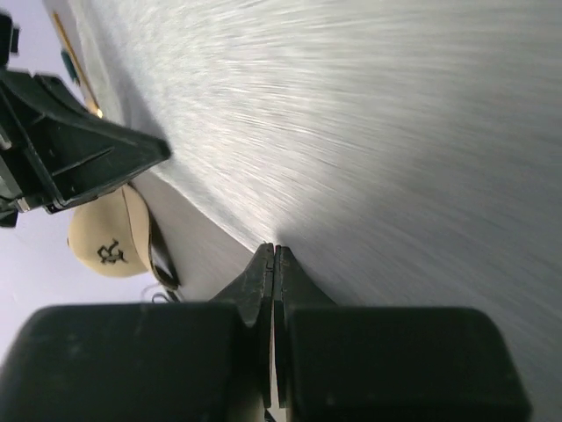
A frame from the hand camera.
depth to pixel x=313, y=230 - 12.5cm.
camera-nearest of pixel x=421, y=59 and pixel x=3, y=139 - Pixel x=421, y=59.
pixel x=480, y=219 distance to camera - 6.8cm.
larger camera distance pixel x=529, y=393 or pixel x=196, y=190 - Pixel x=196, y=190.
